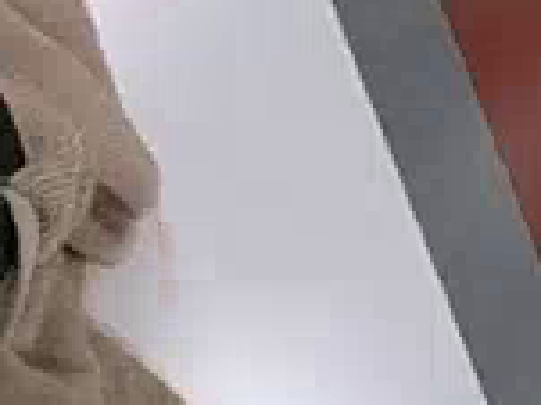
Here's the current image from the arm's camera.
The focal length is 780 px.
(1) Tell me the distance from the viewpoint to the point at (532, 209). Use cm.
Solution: Approx. 236.4 centimetres.
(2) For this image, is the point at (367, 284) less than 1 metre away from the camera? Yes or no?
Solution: Yes.
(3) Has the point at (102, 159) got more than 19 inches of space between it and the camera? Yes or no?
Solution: No.
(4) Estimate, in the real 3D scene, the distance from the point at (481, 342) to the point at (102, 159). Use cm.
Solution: Approx. 183.2 centimetres.
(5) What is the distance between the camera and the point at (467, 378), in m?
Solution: Approx. 0.579 metres.
